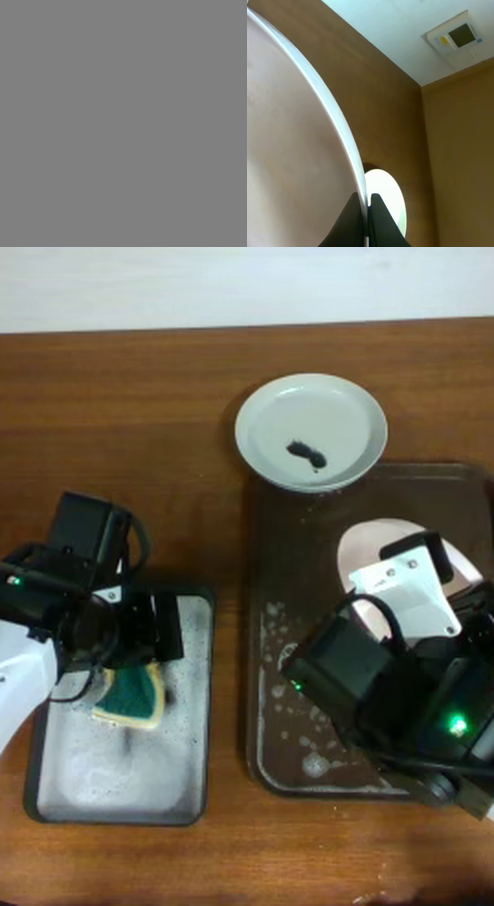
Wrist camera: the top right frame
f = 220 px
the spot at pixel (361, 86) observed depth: 0.572 m
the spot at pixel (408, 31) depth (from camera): 0.638 m
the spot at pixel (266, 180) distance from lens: 0.111 m
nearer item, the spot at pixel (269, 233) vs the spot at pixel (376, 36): the spot at pixel (269, 233)
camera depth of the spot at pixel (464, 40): 0.659 m
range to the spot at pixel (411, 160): 0.662 m
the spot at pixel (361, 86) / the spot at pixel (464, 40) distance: 0.346 m
